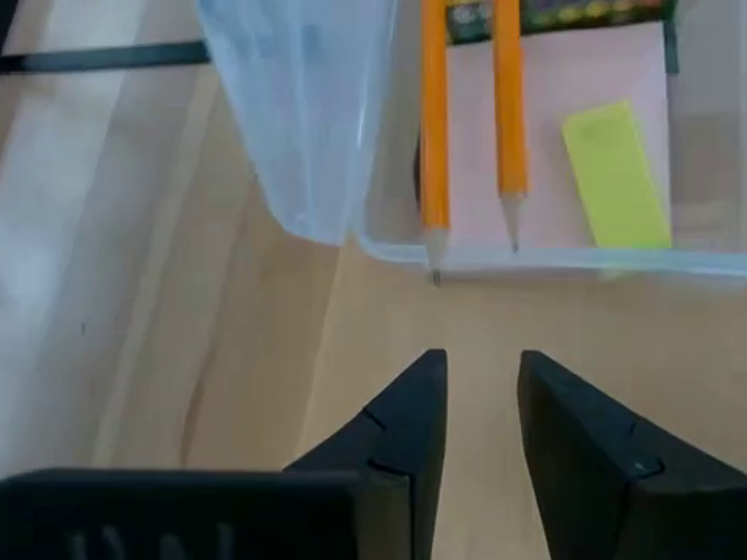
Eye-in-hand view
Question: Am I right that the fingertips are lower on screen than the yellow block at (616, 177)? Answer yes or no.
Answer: yes

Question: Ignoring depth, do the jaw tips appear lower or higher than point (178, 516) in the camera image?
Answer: higher

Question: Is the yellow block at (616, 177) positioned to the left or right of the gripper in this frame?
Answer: right

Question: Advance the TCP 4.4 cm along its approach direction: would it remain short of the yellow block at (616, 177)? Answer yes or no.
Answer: yes

